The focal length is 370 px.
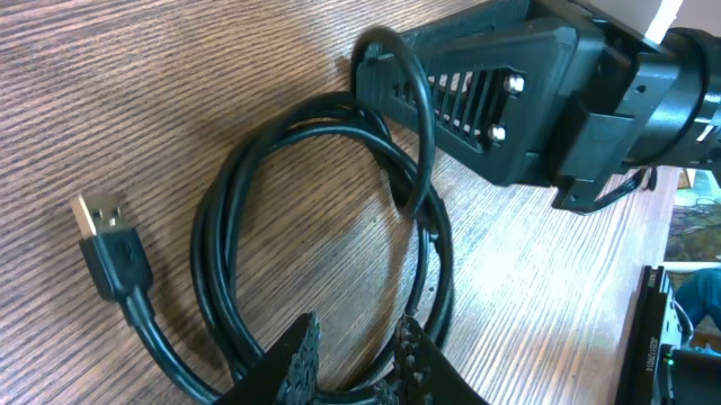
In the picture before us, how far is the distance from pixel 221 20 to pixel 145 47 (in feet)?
0.105

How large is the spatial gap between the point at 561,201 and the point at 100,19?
18.0 cm

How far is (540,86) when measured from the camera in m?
0.131

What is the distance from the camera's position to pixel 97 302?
10.9 cm

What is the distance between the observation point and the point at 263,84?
15.1 centimetres

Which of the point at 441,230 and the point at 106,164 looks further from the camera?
the point at 441,230

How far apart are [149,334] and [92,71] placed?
84 millimetres

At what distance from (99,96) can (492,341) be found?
24.4 cm

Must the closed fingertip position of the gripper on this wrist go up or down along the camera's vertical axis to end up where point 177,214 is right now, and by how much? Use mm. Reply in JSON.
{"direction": "up", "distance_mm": 30}

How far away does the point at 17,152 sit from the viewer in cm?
10.1

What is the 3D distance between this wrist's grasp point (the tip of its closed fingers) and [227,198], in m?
0.067

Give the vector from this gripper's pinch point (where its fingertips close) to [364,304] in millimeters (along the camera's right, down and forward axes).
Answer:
(2, 14, 78)

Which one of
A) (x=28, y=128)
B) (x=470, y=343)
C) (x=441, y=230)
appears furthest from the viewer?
(x=470, y=343)

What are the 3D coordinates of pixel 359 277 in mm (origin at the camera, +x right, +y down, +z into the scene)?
(-1, 35, 173)

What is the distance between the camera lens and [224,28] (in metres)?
0.143

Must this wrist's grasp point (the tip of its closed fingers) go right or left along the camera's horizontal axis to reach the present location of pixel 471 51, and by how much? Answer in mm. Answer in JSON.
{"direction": "right", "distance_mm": 42}

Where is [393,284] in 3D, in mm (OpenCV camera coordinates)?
(16, 41, 187)

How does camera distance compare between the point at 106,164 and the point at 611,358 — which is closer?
the point at 106,164

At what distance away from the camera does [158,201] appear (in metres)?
0.122

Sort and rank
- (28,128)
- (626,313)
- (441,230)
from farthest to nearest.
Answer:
(626,313) → (441,230) → (28,128)

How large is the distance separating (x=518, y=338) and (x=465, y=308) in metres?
0.068

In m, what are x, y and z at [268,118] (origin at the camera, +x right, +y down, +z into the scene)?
(-0.038, -0.035, 0.151)

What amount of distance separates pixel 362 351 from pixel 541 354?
17.9 cm

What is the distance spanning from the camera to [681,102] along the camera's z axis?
14.0 cm

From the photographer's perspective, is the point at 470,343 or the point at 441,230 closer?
the point at 441,230

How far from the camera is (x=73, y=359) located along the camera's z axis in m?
0.104

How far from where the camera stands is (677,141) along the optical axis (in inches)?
5.82
